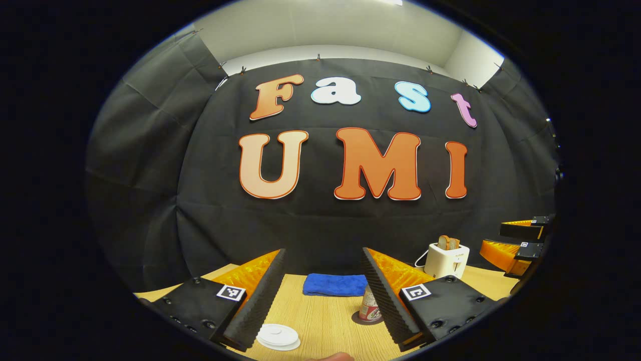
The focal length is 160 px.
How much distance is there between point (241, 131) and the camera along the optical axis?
66.6 centimetres

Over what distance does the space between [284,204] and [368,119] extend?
535mm

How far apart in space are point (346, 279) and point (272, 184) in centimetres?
52.6

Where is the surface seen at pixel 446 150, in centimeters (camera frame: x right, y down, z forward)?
(56.7, -16.7, 54.5)

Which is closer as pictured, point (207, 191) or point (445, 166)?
point (445, 166)

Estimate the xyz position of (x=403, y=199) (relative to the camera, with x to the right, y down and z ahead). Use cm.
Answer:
(31.9, 7.0, 55.8)

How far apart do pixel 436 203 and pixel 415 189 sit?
0.131 meters

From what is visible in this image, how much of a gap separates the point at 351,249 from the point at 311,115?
0.659 m

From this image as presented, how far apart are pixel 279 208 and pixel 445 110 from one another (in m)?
0.989

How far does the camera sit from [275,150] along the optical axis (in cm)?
65.0

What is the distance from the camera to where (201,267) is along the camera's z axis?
53.3 cm

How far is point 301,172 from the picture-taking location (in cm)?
62.4

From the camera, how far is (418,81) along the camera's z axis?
600 millimetres

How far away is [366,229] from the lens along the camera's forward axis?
580 mm

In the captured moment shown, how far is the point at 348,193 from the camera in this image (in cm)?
58.9

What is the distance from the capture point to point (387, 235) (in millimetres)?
568

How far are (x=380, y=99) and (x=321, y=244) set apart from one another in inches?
30.35

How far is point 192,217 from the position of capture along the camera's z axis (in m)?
0.565

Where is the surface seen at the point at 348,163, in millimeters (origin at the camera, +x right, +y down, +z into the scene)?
(102, -86, 595)

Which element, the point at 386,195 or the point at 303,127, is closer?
the point at 386,195
